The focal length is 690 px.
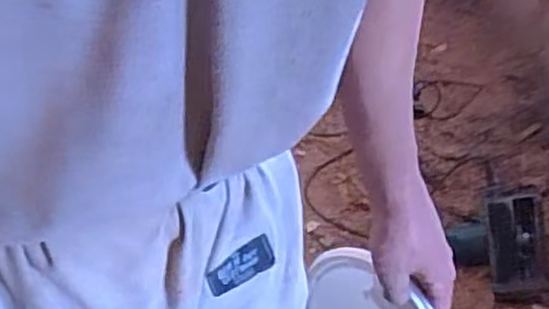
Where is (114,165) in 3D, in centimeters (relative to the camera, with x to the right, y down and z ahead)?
(-8.3, 0.5, 34.8)

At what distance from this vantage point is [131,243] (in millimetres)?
449

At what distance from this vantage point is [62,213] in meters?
0.37

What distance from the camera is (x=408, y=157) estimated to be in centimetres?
56.0

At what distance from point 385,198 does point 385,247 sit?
0.04 meters

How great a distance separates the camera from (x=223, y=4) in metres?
0.30

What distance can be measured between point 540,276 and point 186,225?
1.62 m

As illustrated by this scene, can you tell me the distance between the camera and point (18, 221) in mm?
368

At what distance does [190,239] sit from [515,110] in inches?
94.14

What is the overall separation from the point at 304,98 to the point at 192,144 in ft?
0.23

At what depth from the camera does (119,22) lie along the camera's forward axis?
0.29m

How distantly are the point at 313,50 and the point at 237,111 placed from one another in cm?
4.8

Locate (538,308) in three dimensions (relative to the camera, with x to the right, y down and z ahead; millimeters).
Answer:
(661, 396, 1845)

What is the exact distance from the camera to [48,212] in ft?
1.19

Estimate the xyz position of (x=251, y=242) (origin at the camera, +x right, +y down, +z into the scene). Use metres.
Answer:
(-0.019, 0.069, 0.542)

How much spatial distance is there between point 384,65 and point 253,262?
0.588ft

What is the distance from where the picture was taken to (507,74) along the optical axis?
2.82 meters

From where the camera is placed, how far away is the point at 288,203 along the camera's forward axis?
572 mm
